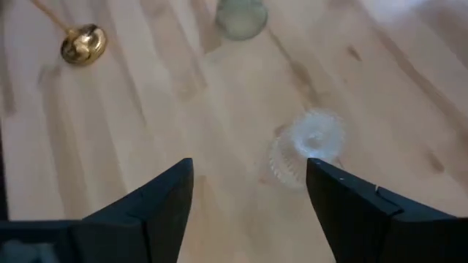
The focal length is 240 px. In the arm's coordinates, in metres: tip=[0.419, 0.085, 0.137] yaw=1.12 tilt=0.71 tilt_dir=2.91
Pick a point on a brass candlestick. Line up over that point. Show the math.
Brass candlestick: pixel (85, 41)
Going straight down, the gripper lands at: (269, 191)
Offset right in the picture: about -0.243 m
Offset up in the picture: about 0.203 m
Picture right, in the arm's axes = (cos(yaw), sin(yaw)) = (cos(1.12), sin(1.12)) = (0.436, 0.900)
Picture up, in the arm's axes = (-sin(yaw), cos(yaw)) = (-0.900, 0.436)
Move = offset right * picture right + offset up * picture up = -0.243 * (0.436, 0.900) + 0.203 * (-0.900, 0.436) = (-0.289, -0.130) m
Goal = tip + move = (0.419, 0.085) + (-0.289, -0.130) = (0.130, -0.045) m
Length of the move = sqrt((-0.289)^2 + (-0.130)^2) = 0.317 m
Already lined up (within 0.02 m)? 0.317 >= 0.02, so no
